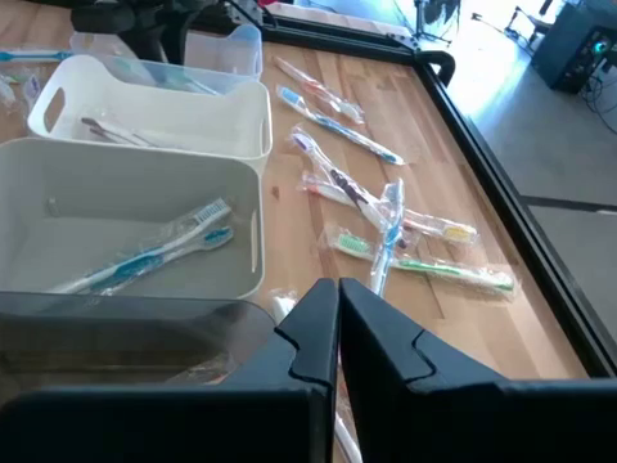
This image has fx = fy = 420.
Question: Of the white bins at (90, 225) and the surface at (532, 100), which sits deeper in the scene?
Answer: The surface at (532, 100).

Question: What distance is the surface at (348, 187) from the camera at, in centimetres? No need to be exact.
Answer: 46 cm.

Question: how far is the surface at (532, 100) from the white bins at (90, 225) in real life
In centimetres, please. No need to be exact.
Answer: 327 cm.

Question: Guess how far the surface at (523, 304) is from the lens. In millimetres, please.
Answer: 421 mm.

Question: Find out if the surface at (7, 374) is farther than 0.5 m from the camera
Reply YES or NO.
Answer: NO.

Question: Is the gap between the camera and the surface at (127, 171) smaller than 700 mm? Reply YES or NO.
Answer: YES.

